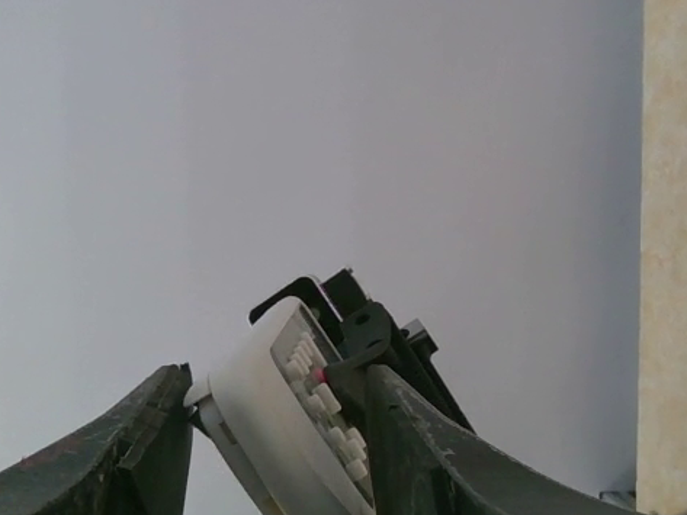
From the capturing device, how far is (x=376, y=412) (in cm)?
12.6

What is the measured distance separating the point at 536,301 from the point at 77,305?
0.495m

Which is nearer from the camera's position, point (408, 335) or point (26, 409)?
point (408, 335)

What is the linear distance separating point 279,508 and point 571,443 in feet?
2.171

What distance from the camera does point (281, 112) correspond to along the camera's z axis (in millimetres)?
669

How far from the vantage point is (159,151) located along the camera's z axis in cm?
65.7

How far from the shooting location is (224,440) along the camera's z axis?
115 mm

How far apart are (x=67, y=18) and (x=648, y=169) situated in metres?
0.606

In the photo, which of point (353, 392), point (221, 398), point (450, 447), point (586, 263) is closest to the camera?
point (450, 447)

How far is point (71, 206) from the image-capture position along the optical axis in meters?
0.647

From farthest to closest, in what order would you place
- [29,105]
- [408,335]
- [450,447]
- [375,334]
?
[29,105]
[408,335]
[375,334]
[450,447]

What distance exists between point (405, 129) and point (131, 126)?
291 millimetres

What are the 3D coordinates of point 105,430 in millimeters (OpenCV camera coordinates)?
(-38, 27, 96)

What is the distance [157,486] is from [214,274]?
574mm

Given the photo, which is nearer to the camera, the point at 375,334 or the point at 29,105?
the point at 375,334

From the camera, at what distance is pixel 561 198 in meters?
0.700

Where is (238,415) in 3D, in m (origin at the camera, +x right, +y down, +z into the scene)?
(-0.020, 0.029, 0.114)

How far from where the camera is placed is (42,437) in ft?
2.117

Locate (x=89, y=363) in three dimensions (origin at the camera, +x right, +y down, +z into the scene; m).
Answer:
(-0.274, 0.114, 0.650)

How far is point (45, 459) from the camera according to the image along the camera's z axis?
84 millimetres

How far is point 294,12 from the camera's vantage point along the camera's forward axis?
67.1cm

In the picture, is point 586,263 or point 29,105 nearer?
point 29,105

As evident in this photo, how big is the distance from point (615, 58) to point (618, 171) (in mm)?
120
